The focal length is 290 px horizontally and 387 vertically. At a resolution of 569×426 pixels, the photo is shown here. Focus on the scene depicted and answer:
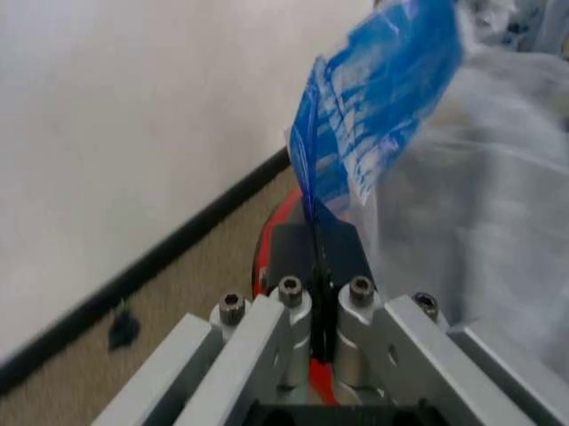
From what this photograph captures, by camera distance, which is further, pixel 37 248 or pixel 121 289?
pixel 121 289

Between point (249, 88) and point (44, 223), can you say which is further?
point (249, 88)

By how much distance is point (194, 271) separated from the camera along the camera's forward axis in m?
0.54

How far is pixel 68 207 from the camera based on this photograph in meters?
0.36

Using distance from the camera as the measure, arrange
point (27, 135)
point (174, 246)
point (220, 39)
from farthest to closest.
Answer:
point (174, 246) > point (220, 39) > point (27, 135)

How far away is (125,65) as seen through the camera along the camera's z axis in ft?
1.08

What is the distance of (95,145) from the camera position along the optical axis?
350mm

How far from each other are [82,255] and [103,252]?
0.03 meters

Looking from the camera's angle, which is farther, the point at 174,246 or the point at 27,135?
the point at 174,246

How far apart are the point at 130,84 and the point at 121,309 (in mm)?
299

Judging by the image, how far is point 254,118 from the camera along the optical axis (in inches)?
20.59

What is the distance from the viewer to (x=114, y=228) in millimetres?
427

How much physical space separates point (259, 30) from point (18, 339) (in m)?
0.48

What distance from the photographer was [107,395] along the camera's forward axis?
1.424 ft

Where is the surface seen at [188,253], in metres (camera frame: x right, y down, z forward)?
(-0.181, 0.055, 0.551)

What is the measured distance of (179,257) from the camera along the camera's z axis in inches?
21.50

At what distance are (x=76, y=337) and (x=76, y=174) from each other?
0.24 metres

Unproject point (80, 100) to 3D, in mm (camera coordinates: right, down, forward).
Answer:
(-224, -95, 315)

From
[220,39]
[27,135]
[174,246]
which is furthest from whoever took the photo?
[174,246]

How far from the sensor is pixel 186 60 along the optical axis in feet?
1.24

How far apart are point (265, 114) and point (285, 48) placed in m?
0.09

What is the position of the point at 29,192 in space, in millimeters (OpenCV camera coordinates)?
(-288, -20, 324)

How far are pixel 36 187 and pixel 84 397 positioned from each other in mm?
253
